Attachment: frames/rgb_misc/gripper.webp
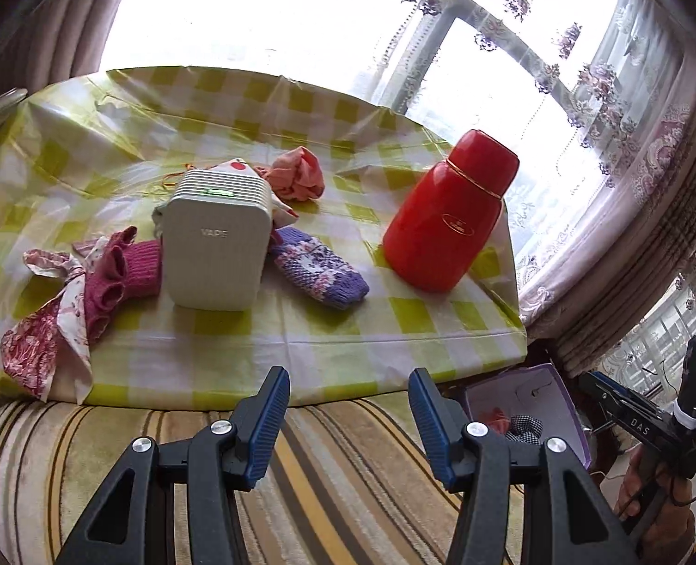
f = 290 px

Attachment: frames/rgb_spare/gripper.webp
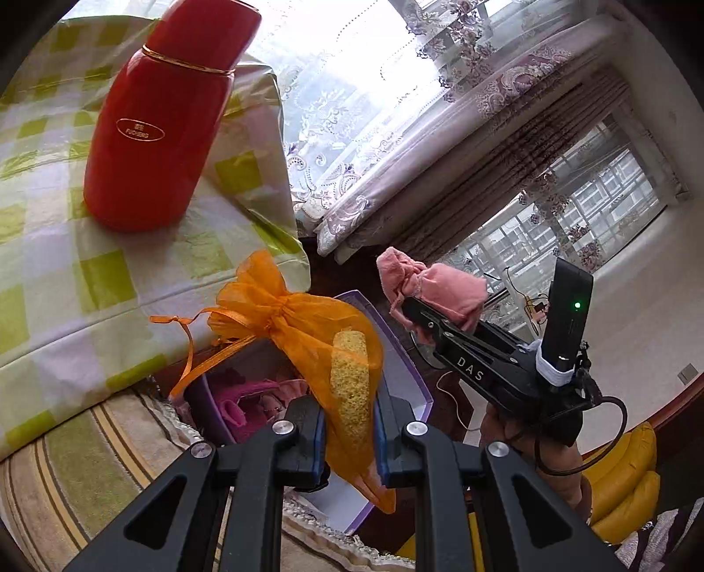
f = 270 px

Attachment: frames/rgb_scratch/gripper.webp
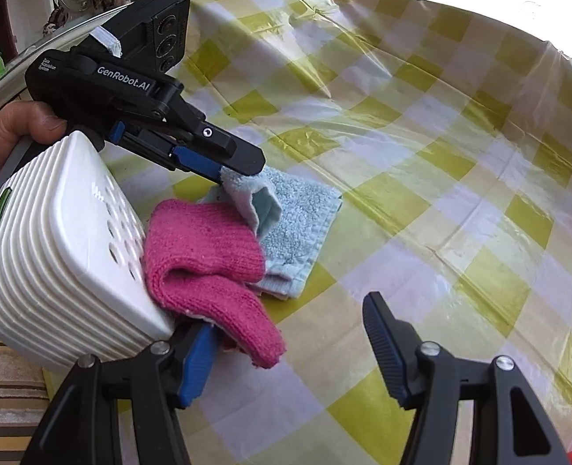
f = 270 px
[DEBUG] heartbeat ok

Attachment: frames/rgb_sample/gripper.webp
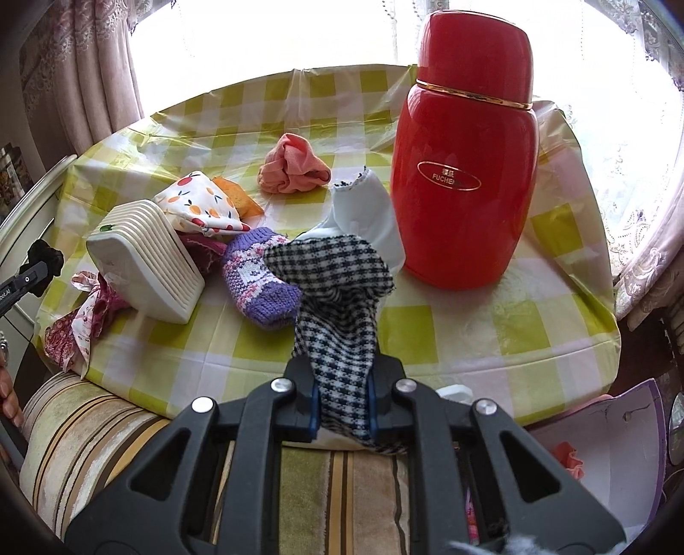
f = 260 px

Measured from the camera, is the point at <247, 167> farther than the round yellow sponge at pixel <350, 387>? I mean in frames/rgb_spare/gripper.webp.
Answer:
Yes.
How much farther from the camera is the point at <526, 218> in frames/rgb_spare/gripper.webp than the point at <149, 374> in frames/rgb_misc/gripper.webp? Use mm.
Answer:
1375mm.
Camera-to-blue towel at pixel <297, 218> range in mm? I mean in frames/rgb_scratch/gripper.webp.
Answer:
175mm.
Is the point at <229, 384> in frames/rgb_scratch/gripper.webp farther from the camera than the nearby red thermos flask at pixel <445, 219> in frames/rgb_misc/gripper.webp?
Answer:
No.
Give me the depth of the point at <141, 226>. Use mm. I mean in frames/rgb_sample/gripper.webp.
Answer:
157mm.
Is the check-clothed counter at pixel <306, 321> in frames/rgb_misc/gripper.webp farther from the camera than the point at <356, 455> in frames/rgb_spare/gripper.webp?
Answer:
Yes.
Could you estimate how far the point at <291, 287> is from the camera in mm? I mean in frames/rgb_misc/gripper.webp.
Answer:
308mm.
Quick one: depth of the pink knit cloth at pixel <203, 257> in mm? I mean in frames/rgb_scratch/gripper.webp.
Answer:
115mm.
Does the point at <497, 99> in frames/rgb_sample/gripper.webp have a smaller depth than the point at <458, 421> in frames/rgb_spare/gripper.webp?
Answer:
Yes.
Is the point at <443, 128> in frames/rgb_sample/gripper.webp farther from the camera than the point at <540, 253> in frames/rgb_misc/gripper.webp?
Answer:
No.
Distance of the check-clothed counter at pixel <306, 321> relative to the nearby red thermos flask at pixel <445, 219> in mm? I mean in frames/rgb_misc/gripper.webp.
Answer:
205mm.
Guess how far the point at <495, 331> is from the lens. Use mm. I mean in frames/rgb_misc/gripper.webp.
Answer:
401mm.
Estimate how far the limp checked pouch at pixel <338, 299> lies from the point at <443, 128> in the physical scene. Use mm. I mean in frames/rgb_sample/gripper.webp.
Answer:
130mm.
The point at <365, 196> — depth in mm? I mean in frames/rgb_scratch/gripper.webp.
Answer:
212mm.
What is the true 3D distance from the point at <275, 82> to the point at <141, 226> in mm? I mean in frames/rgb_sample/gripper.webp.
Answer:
488mm.
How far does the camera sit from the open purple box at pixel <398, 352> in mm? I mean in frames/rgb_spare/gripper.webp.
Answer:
454mm.
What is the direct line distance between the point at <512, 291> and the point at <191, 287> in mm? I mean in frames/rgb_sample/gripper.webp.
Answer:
313mm.
